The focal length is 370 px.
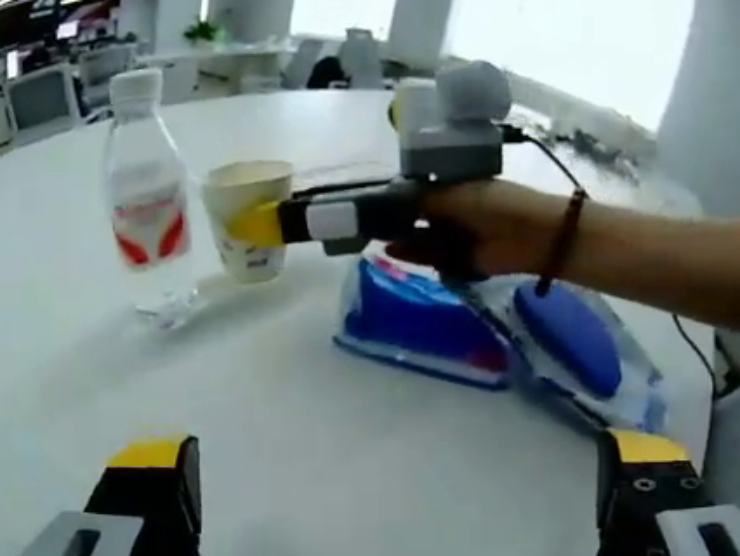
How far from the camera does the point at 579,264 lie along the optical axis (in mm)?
189

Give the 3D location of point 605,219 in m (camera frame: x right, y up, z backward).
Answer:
(0.136, 0.034, -0.181)

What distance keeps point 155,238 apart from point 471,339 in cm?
22.8

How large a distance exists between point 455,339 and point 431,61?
9.898 ft

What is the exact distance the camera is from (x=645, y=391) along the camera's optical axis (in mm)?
229

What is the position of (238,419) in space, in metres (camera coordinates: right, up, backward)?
(-0.079, -0.083, -0.198)

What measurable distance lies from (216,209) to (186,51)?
325.5cm

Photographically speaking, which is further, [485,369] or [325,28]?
[325,28]

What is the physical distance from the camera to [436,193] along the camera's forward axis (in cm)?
21.3

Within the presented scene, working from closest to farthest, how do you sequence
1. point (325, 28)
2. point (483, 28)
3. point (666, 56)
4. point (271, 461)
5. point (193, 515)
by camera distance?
point (193, 515) → point (271, 461) → point (666, 56) → point (483, 28) → point (325, 28)

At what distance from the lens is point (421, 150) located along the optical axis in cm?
20.5

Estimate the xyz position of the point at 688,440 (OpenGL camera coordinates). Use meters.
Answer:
(0.274, -0.141, -0.205)

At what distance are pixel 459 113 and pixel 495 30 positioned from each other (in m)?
2.755

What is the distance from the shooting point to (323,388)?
0.227m

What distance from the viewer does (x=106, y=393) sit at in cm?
18.9

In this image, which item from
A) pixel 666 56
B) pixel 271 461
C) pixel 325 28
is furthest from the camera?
pixel 325 28

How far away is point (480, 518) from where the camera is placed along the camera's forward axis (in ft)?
0.543

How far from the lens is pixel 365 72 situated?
5.964ft

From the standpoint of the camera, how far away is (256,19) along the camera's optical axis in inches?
159.38

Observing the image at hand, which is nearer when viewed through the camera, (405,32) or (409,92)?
(409,92)

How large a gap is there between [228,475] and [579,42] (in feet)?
8.877

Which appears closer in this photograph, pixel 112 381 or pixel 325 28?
pixel 112 381

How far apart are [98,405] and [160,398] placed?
4.7cm
